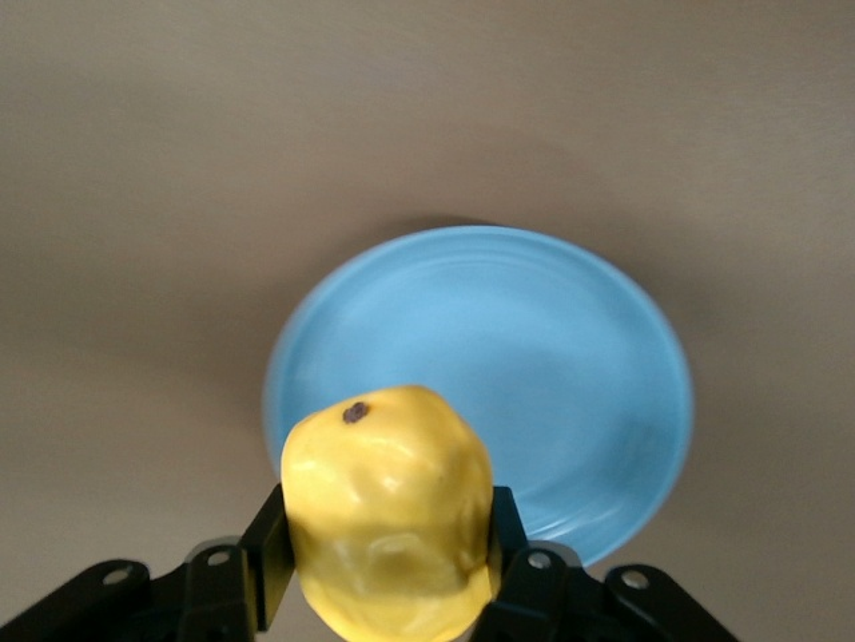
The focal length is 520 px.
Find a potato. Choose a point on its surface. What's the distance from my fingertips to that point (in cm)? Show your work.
Where the fingertips would meet: at (396, 511), depth ≈ 16.4 cm
Potato: at (388, 511), depth ≈ 13.0 cm
Forward = object depth − fingertip depth = 13.0 − 16.4 = -3.4 cm
Right of the fingertips ≈ 0.0 cm
Down from the fingertips ≈ -1.2 cm
Total distance = √(forward² + right² + down²) = √((-3.4)² + 0.0² + (-1.2)²) = 3.6 cm
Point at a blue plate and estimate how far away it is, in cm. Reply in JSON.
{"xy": [536, 347], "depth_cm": 24.5}
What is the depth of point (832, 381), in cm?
25.4
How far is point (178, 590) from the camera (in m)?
0.109
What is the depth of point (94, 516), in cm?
30.7
